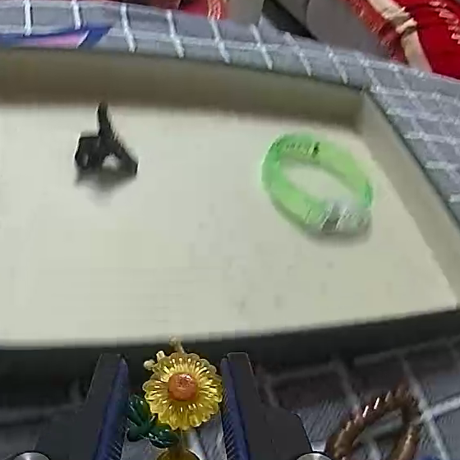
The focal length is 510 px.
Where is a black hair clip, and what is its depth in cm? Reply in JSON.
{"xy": [94, 154], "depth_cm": 27.5}
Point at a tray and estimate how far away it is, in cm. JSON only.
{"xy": [71, 272], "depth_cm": 23.5}
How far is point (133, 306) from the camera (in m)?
0.23
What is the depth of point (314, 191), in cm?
31.8
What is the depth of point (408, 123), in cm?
43.7
